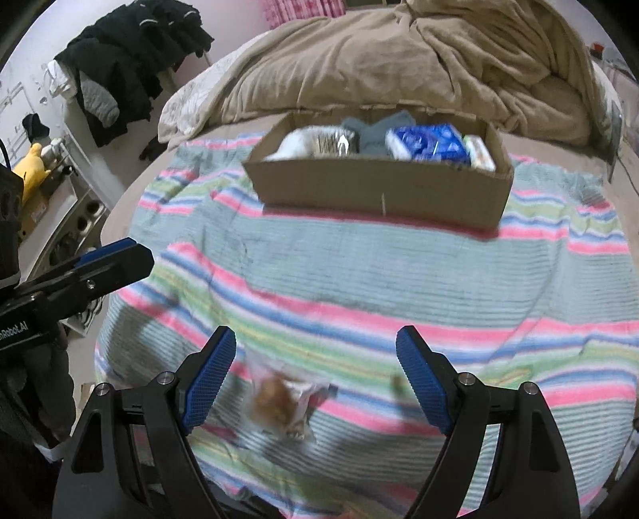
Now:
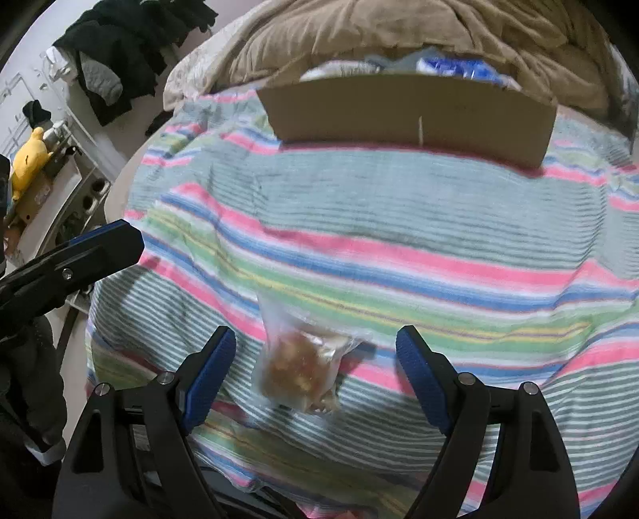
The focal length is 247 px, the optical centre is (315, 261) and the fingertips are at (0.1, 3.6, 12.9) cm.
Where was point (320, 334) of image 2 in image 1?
[292, 380]
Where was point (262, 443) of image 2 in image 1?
[249, 459]
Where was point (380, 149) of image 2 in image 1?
[347, 221]
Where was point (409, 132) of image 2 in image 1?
[374, 204]
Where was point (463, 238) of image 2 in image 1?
[411, 304]
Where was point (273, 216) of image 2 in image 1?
[257, 278]
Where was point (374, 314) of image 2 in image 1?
[336, 363]
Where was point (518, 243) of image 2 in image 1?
[461, 306]
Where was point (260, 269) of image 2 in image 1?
[246, 322]
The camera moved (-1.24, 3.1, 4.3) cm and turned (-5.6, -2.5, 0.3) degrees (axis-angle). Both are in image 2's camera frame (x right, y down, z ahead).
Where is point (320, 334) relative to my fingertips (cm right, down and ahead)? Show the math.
In image 1: (292, 380)
Lens distortion: too large to triangulate
Depth ~ 14.0 cm
Right of the camera ~ 0.3 cm
Down from the camera ~ 4.3 cm
From the fingertips = (right, down, depth) - fingertips = (0.3, 4.3, 14.0) - (0.1, 3.6, 12.9) = (0.2, 0.7, 1.1) cm
Would the fingertips close on that exact spot? maybe
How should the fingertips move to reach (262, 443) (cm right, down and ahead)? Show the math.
In image 1: (249, 459)
Lens distortion: too large to triangulate
Depth ~ 14.0 cm
Right of the camera ~ -3.9 cm
Down from the camera ~ 13.2 cm
From the fingertips = (right, down, depth) - fingertips = (-3.9, 13.2, 14.0) - (0.1, 3.6, 12.9) = (-4.0, 9.6, 1.1) cm
Would the fingertips close on that exact spot? no
